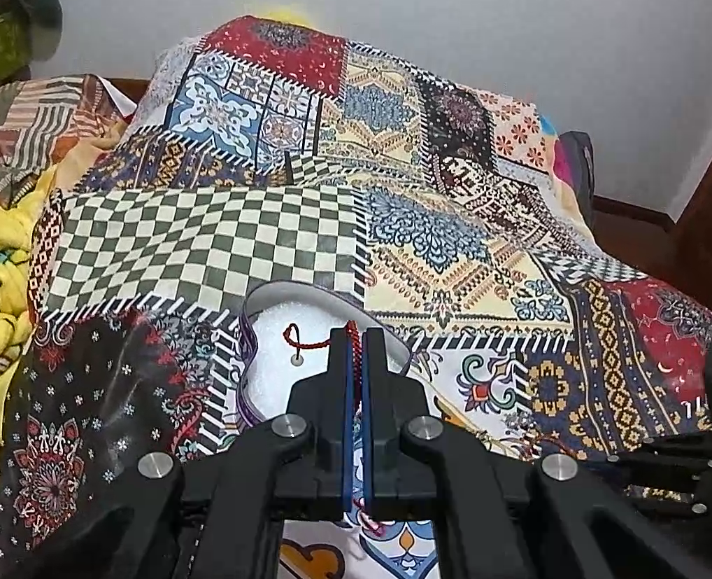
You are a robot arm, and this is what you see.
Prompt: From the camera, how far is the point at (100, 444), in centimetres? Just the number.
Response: 19.8

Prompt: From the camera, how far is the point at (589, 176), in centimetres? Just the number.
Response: 141.9

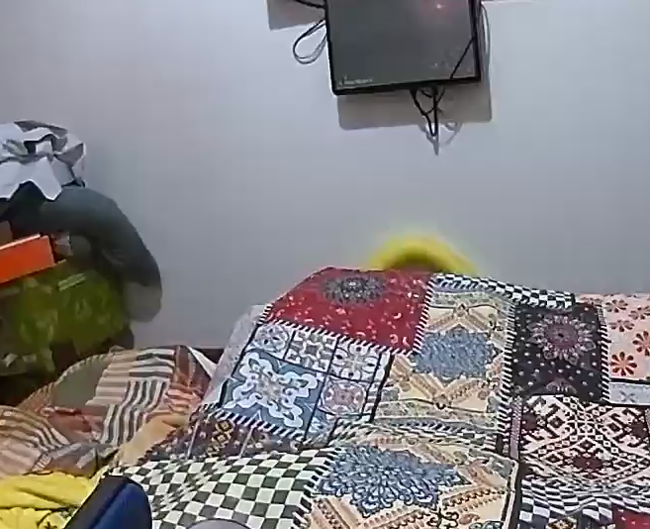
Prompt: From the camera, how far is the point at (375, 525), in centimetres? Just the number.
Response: 44.6

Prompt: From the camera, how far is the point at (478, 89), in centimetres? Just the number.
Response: 149.9

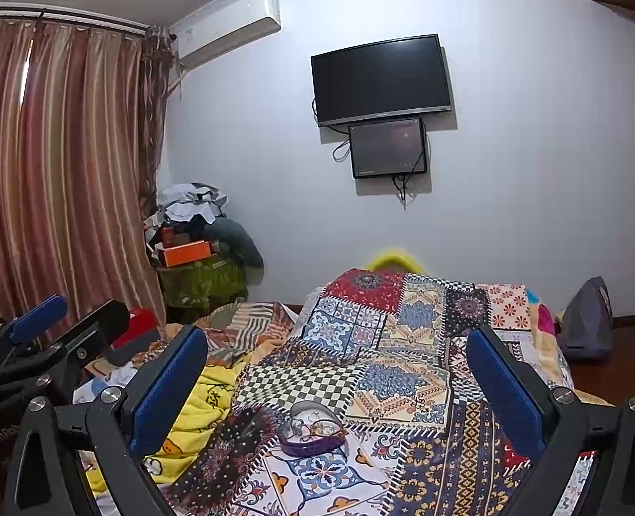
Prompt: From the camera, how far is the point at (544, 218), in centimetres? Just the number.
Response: 125.6

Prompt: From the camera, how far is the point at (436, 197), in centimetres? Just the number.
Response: 147.7

